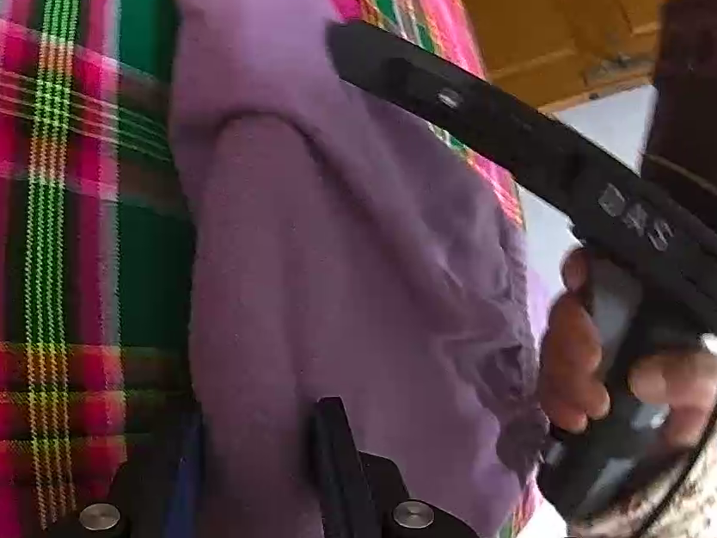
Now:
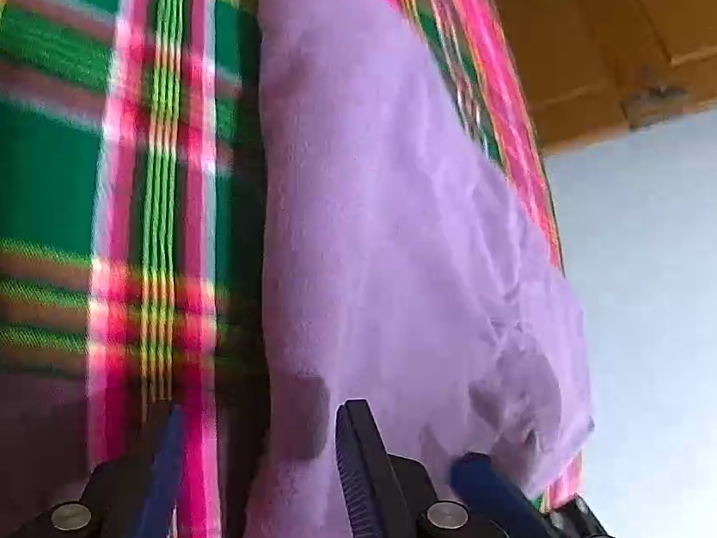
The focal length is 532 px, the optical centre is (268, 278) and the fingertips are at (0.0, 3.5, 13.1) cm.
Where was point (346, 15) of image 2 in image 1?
out of view
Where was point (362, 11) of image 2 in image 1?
out of view
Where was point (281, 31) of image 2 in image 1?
[202, 13]
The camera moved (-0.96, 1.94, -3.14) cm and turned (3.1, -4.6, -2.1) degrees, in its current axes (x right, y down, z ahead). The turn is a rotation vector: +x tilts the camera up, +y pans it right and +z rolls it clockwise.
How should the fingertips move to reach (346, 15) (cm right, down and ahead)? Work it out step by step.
Match in image 1: out of view, so can't triangulate
Depth by eye: about 16.9 cm
Right of the camera: about 2.7 cm
Down from the camera: about -9.2 cm
Offset = (right, down, depth) - fingertips = (2.7, -9.2, 16.9) - (0.0, 3.5, 13.1) = (2.7, -12.7, 3.8) cm
If I closed now, would that point be between the fingertips? no
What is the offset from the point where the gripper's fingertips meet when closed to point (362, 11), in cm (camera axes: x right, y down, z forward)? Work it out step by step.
Match in image 1: out of view, so can't triangulate
Depth by eye: about 17.3 cm
Right of the camera: about 3.4 cm
Down from the camera: about -9.6 cm
Offset = (right, down, depth) - fingertips = (3.4, -9.6, 17.3) - (0.0, 3.5, 13.1) = (3.4, -13.1, 4.2) cm
If I closed now, would that point be between the fingertips? no
